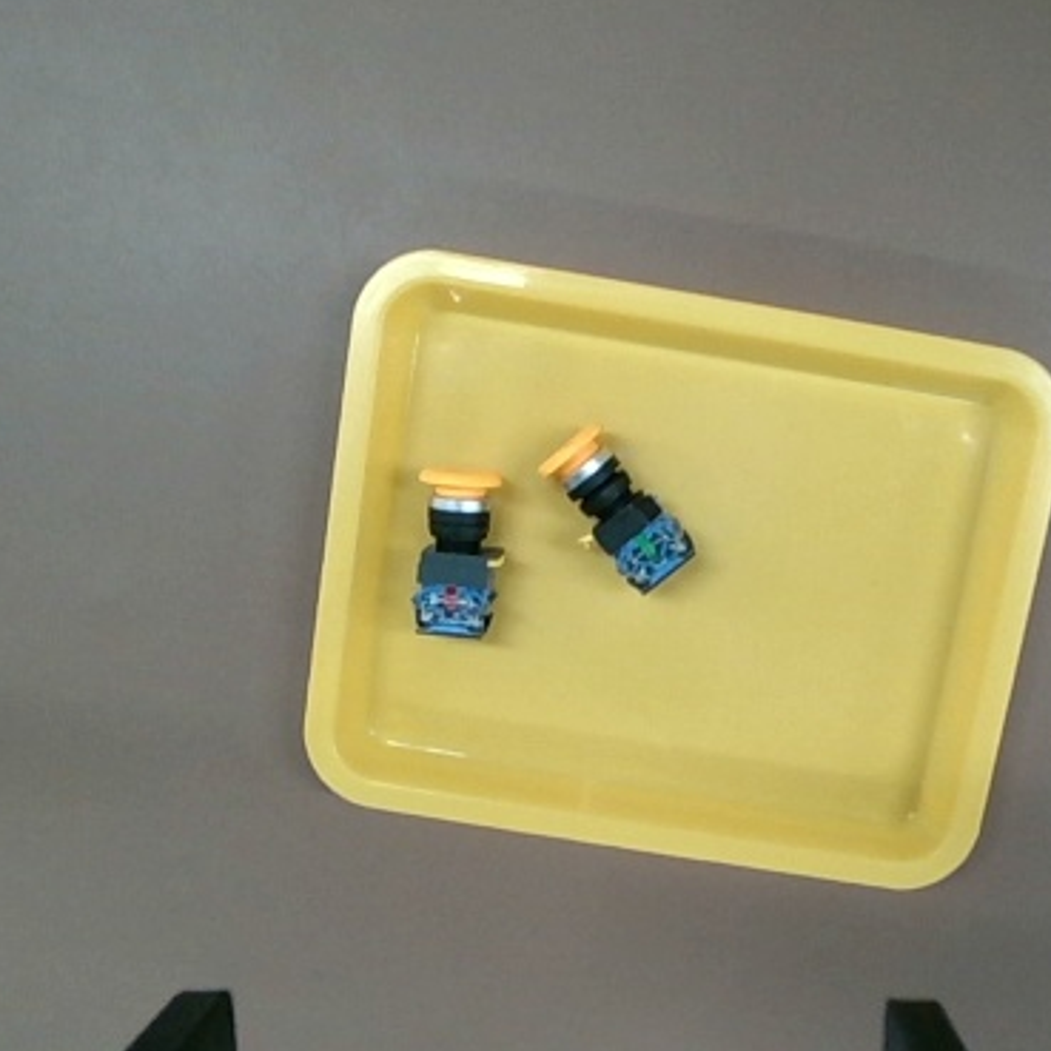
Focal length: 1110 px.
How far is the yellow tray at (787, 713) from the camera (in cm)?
52.1
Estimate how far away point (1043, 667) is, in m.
0.55
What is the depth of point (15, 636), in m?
0.55
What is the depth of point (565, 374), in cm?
52.9
